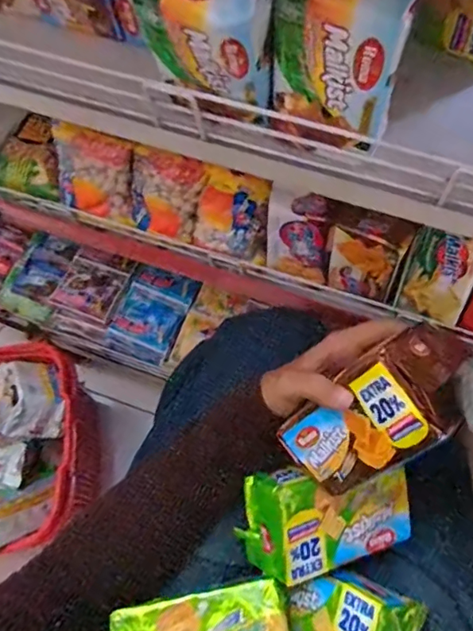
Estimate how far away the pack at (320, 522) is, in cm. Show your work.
Edges: (233, 528), (410, 528)
Actual span ≈ 14.8 cm
Span in the image = 410 − 233 = 177 px
Focal length ≈ 510 px
Distance from the camera = focal length × actual span ÷ span in the image = 510 × 14.8 ÷ 177 = 42.6 cm
